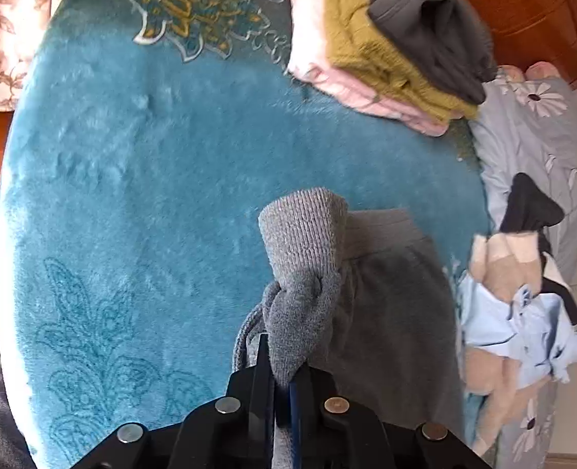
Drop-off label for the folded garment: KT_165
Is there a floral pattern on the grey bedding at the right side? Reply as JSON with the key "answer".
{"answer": "yes"}
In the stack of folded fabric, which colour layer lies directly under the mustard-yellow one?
The pink one
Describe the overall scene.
A black gripper is pinching a grey garment with a ribbed edge over a teal blanket with decorative patterns. A stack of folded fabric sits near the top, and a tan stuffed toy with something light blue on it lies at the right. Grey floral bedding and some brown wood show at the right edge.
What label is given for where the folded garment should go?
The folded garment should go to KT_165.
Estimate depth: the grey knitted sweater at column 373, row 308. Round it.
26 cm.
